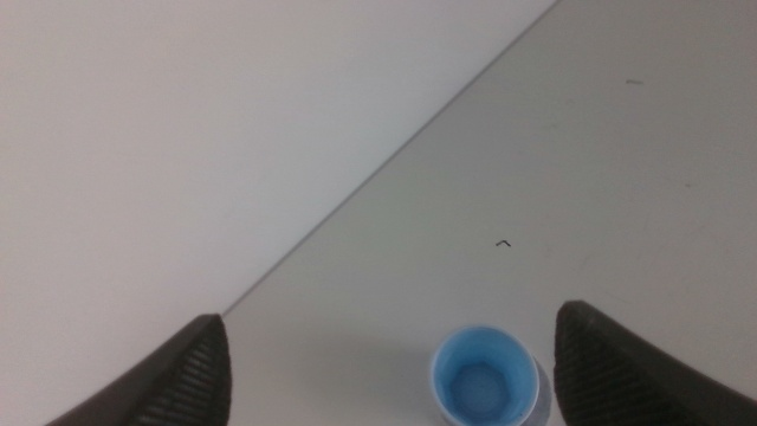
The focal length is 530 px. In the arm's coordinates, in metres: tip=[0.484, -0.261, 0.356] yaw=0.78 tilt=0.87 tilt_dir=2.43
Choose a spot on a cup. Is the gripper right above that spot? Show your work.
Cup: at (481, 379)
Going straight down, the gripper lands: below the image
Gap right in the image ≈ 0.041 m
Gap up in the image ≈ 0.059 m
Image right, in the arm's axes = (cos(yaw), sin(yaw)) = (cos(0.78), sin(0.78)) = (0.711, 0.703)
Image up, in the arm's axes = (-sin(yaw), cos(yaw)) = (-0.703, 0.711)
Move = gap right × image right + gap up × image up = 0.041 × (0.711, 0.703) + 0.059 × (-0.703, 0.711) = (-0.012, 0.071) m
New position = tip + move = (0.484, -0.261) + (-0.012, 0.071) = (0.472, -0.190) m
Length of the move = √((-0.012)² + 0.071²) = 0.072 m
Lined up (within 0.02 m)? 0.072 ≥ 0.02, so no
